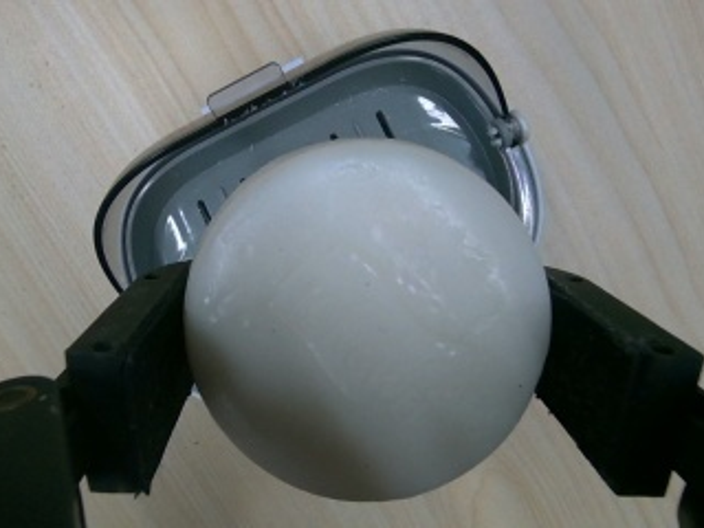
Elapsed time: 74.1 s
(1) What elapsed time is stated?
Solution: 74.1 s
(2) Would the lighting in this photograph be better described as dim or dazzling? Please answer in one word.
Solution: Dim
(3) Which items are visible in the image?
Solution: Round off-white object, grey container, black gripper fingers, wood-grain surface
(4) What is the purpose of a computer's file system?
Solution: A file system organises how data is stored on and retrieved from a storage device.
(5) How far into the scene is the open grey soap dish near (x=168, y=221), counting from the camera in centimetres?
Solution: 15.7 cm
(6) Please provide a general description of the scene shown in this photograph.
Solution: A black two-fingered gripper holds a smooth, round, off-white object in the centre of the view. Behind it, an open grey container with a transparent lid and slots in its base rests on a light wood-grain surface.
